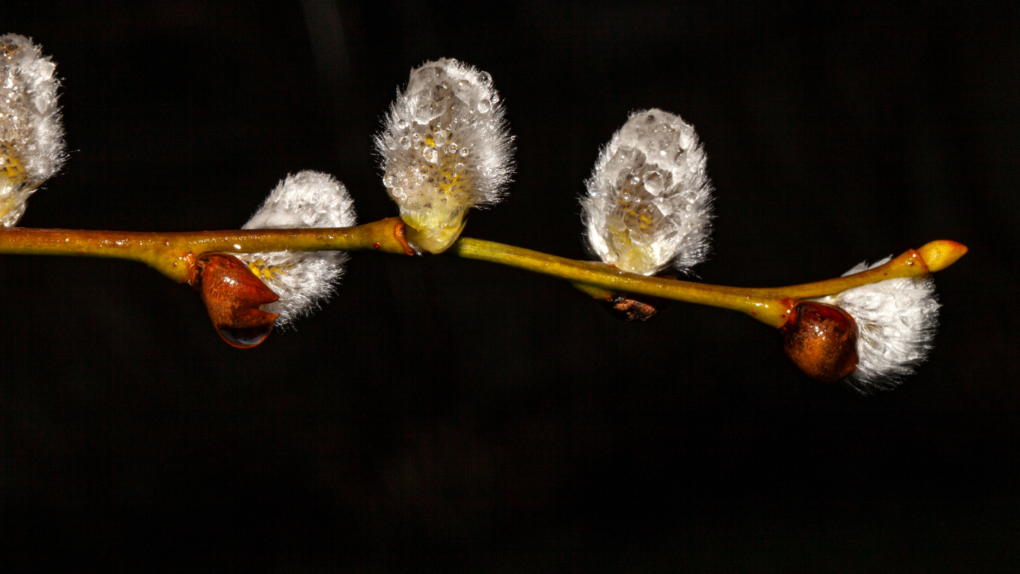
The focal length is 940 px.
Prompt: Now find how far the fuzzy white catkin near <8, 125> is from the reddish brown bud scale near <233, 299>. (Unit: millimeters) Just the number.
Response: 33

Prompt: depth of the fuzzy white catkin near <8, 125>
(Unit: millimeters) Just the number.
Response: 99

